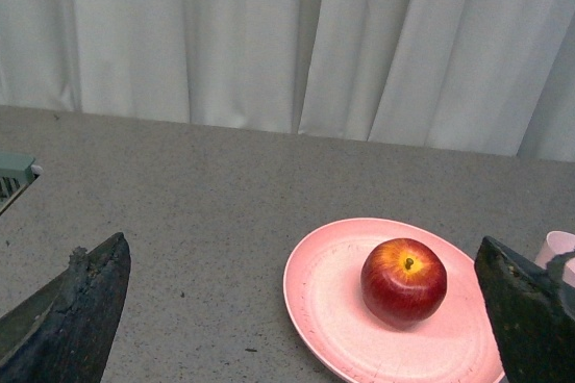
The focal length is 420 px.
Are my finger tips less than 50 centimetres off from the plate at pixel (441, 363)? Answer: yes
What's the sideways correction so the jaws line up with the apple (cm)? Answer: right 12.2
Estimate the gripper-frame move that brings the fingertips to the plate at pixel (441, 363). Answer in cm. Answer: right 15.7; down 27.8; forward 16.4
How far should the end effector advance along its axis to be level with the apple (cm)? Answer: 20.6
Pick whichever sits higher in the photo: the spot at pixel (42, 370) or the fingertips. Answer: the fingertips
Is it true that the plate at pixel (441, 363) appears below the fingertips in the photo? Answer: yes
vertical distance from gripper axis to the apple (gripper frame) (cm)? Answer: down 20.8
